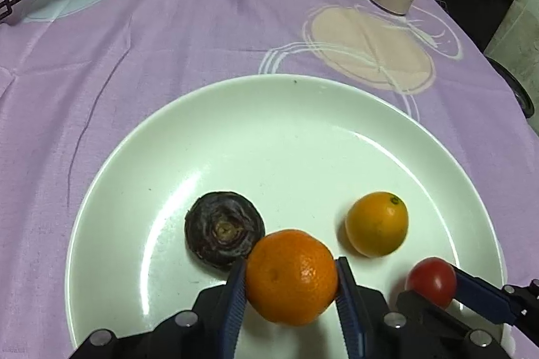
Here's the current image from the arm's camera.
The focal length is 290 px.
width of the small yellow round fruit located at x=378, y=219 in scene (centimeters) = 3.5
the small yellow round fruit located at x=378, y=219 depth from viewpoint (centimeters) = 14.6
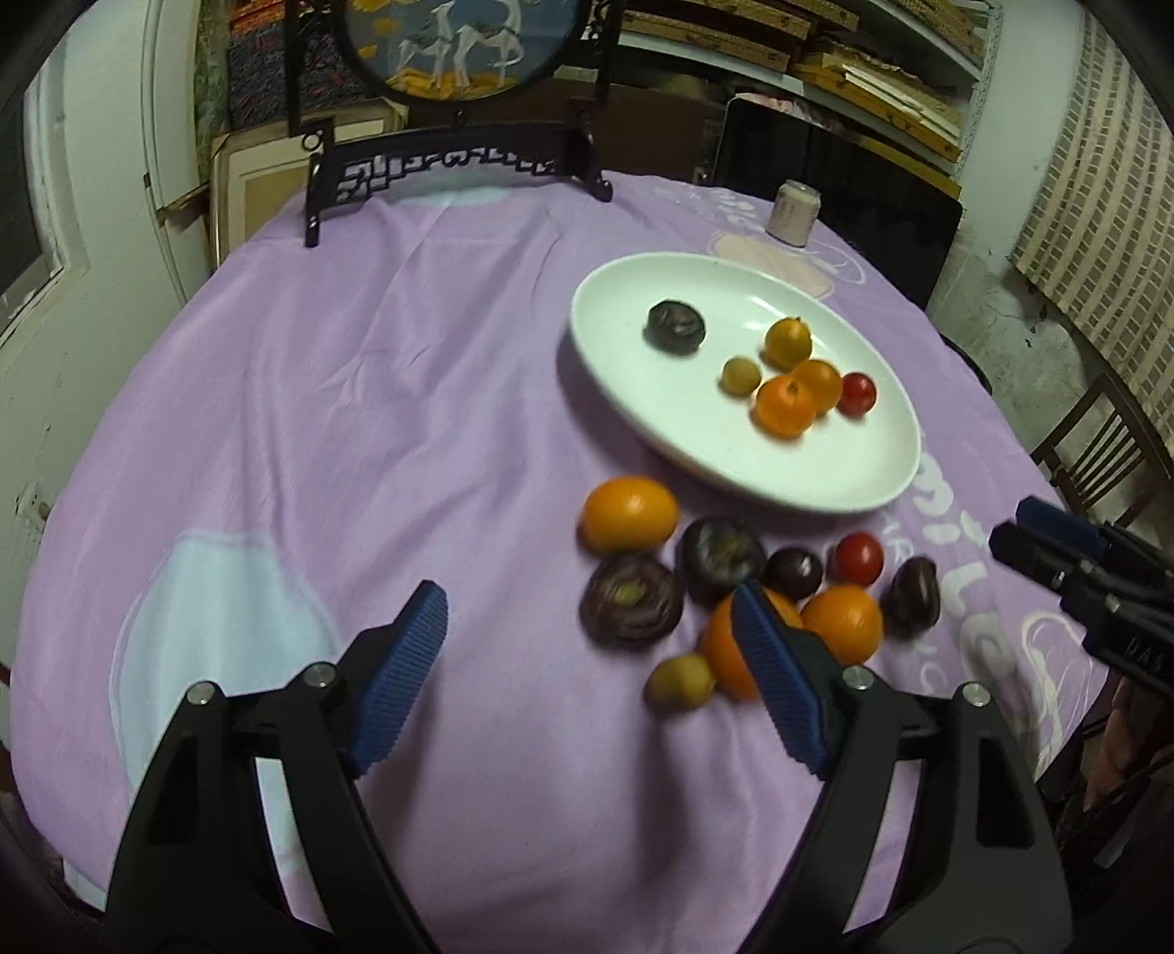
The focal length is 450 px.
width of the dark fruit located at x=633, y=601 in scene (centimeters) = 4.0
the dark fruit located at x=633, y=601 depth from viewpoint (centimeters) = 16.8
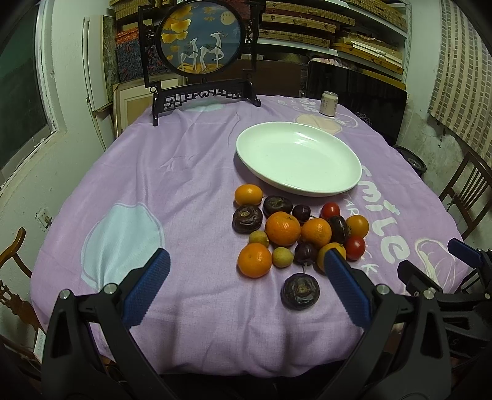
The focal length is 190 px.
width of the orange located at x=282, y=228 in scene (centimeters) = 4.5
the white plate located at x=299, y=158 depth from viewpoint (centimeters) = 37.5
